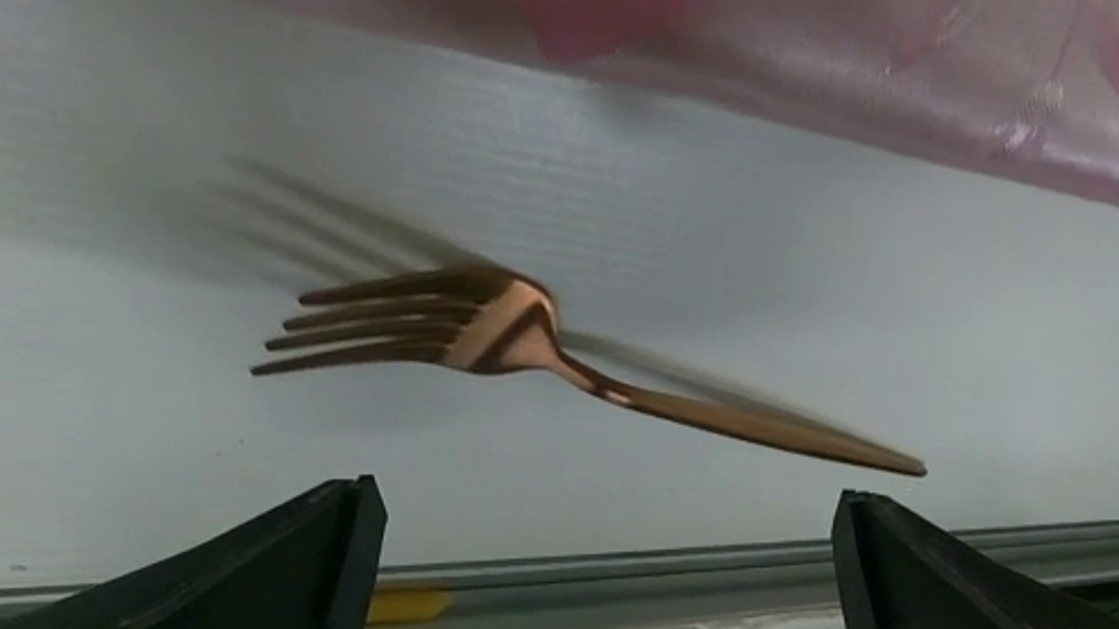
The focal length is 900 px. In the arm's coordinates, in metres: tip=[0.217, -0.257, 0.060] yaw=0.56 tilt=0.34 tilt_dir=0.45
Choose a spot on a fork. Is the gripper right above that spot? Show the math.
Fork: pixel (589, 378)
Going straight down, the gripper lands at: (529, 308)
Offset right in the image: about 0.011 m
Offset up in the image: about -0.022 m
Image right, in the arm's axes = (cos(yaw), sin(yaw)) = (cos(0.56), sin(0.56)) = (0.847, 0.531)
Image up, in the arm's axes = (-sin(yaw), cos(yaw)) = (-0.531, 0.847)
Move = offset right * image right + offset up * image up = 0.011 * (0.847, 0.531) + (-0.022) * (-0.531, 0.847) = (0.021, -0.013) m
New position = tip + move = (0.217, -0.257) + (0.021, -0.013) = (0.238, -0.270) m
Length of the move = sqrt(0.021^2 + (-0.013)^2) = 0.025 m
Lined up (within 0.02 m)? 0.025 >= 0.02, so no
